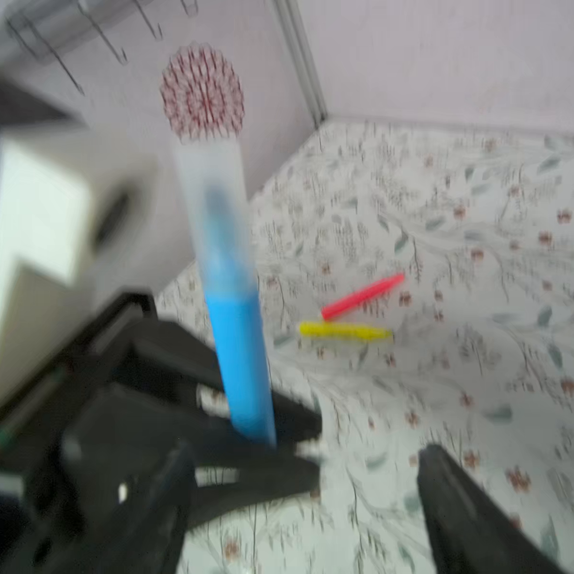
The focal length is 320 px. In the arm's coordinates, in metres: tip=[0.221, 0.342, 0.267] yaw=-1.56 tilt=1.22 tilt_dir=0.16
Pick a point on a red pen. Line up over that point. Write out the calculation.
Red pen: at (363, 297)
Where the gripper would land: (418, 537)
Error right in the image ≈ -0.012 m
Error up in the image ≈ 0.234 m
Image right, in the arm's axes = (cos(yaw), sin(yaw)) = (cos(-1.56), sin(-1.56)) = (0.011, -1.000)
Image up, in the arm's axes = (-sin(yaw), cos(yaw)) = (1.000, 0.011)
Move = error right · image right + error up · image up = -0.012 · (0.011, -1.000) + 0.234 · (1.000, 0.011) = (0.234, 0.015) m
New position = tip + move = (0.221, 0.342) + (0.234, 0.015) = (0.455, 0.357) m
Distance to move = √(0.234² + 0.015²) = 0.234 m
Lined up to begin with (within 0.02 m)? 0.234 ≥ 0.02, so no
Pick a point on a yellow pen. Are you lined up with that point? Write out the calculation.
Yellow pen: at (345, 330)
Where the gripper would land: (418, 537)
Error right in the image ≈ -0.041 m
Error up in the image ≈ 0.193 m
Image right, in the arm's axes = (cos(yaw), sin(yaw)) = (cos(-1.56), sin(-1.56)) = (0.011, -1.000)
Image up, in the arm's axes = (-sin(yaw), cos(yaw)) = (1.000, 0.011)
Move = error right · image right + error up · image up = -0.041 · (0.011, -1.000) + 0.193 · (1.000, 0.011) = (0.193, 0.043) m
New position = tip + move = (0.221, 0.342) + (0.193, 0.043) = (0.414, 0.385) m
Distance to move = √(0.193² + 0.043²) = 0.198 m
Lined up (within 0.02 m)? 0.198 ≥ 0.02, so no
